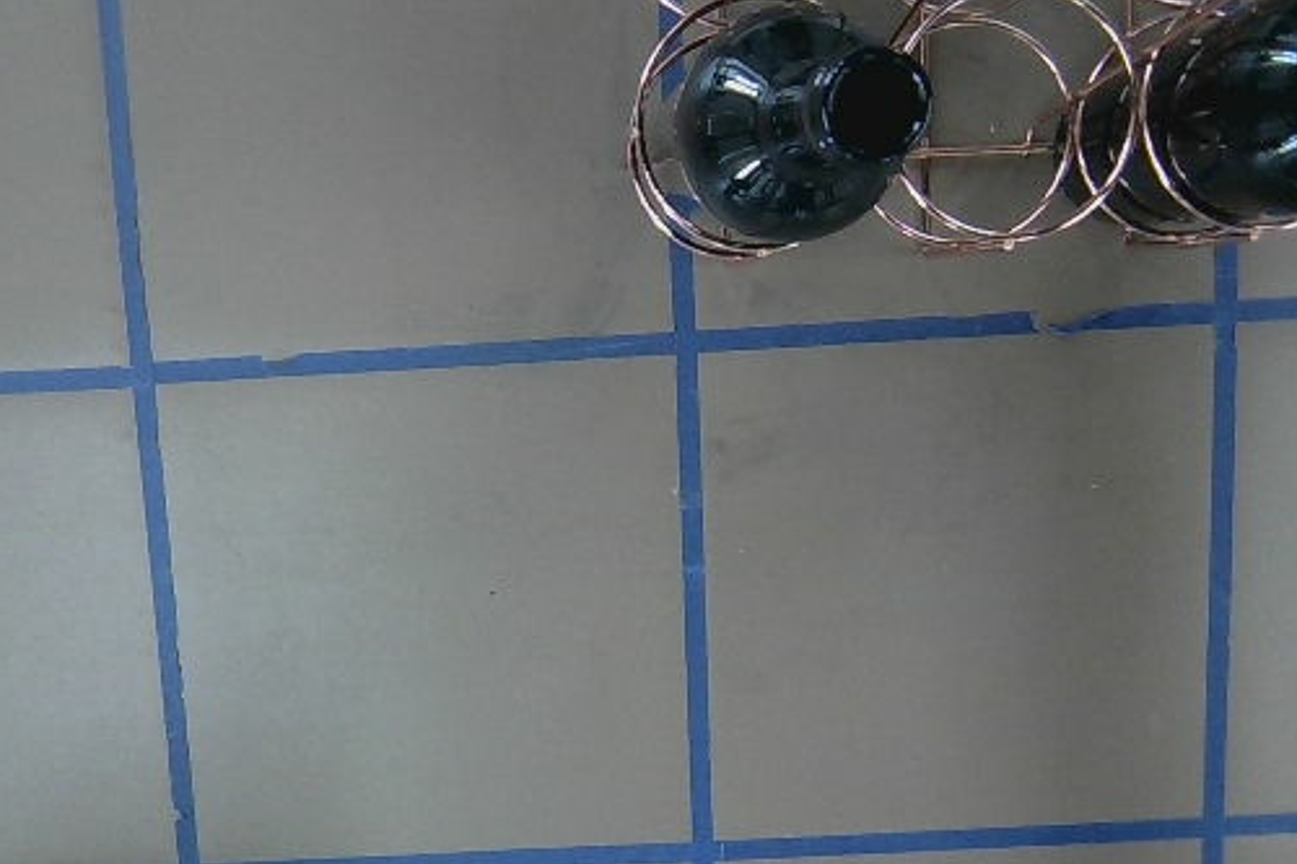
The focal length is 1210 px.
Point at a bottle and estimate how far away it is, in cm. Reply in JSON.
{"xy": [839, 125], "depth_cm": 27.8}
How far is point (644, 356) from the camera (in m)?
0.538
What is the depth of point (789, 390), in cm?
53.9
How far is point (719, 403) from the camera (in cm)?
54.0
